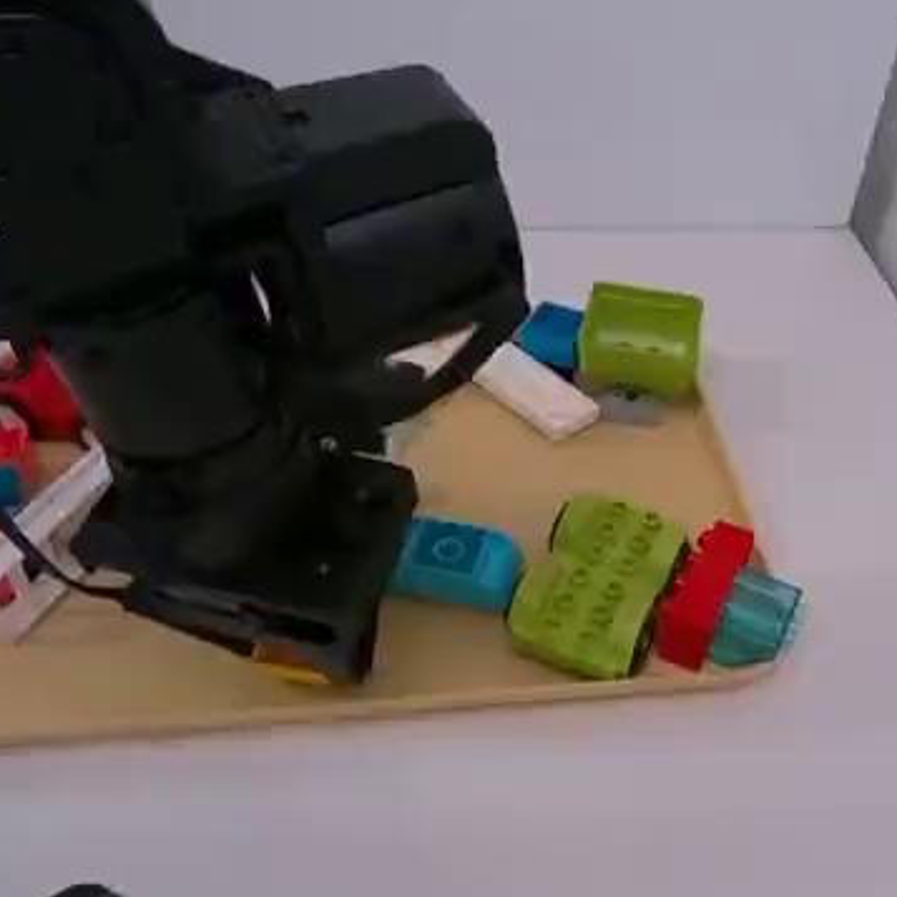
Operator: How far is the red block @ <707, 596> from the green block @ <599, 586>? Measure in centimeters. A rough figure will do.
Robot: I'd say 5 cm.
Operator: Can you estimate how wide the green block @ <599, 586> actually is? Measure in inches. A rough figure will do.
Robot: Something like 2 in.
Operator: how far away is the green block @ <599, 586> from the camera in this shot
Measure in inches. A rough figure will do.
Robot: The camera is 17 in from the green block @ <599, 586>.
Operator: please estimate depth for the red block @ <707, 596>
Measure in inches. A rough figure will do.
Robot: It's 17 in away.
